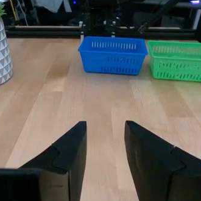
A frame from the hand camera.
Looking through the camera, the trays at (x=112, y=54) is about 43 cm away.
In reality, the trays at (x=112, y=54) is 14 cm wide.
